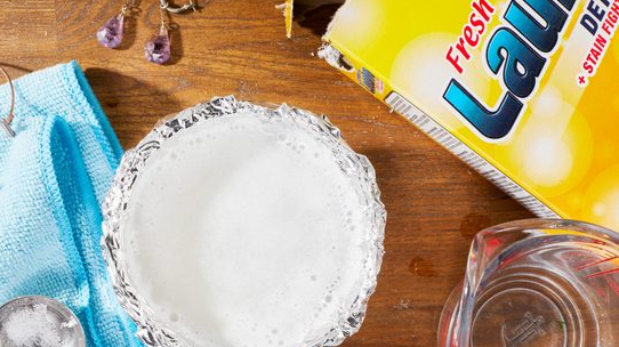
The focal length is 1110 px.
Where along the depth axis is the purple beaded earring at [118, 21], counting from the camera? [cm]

48.5 centimetres

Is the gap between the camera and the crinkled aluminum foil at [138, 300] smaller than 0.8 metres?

yes

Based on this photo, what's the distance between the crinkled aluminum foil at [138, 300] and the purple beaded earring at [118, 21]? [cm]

12.9 centimetres

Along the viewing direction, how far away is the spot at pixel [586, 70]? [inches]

17.8 inches

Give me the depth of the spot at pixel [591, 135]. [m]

0.451 metres

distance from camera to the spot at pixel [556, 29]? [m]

0.452 metres

